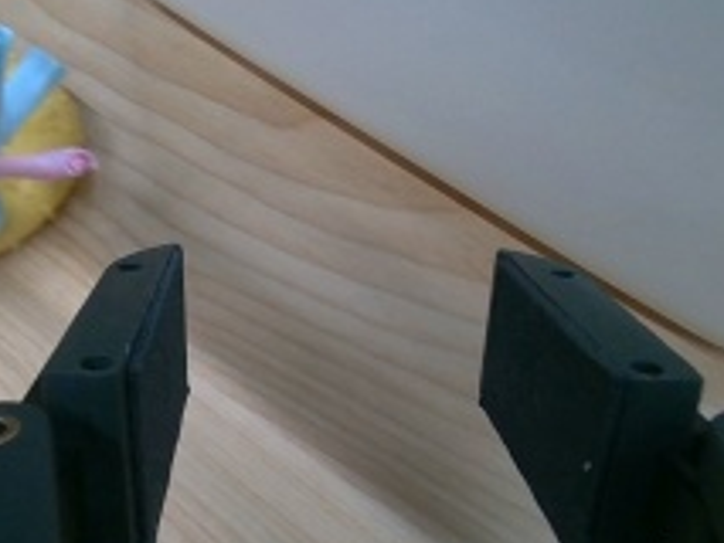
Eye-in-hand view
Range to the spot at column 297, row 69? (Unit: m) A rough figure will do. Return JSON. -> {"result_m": 0.20}
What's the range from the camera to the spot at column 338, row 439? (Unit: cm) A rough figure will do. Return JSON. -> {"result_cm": 18}
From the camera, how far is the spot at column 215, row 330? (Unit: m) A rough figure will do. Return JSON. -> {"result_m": 0.19}
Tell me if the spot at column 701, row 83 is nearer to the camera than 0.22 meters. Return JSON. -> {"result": true}
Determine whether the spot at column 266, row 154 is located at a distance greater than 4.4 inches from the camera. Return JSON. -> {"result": true}
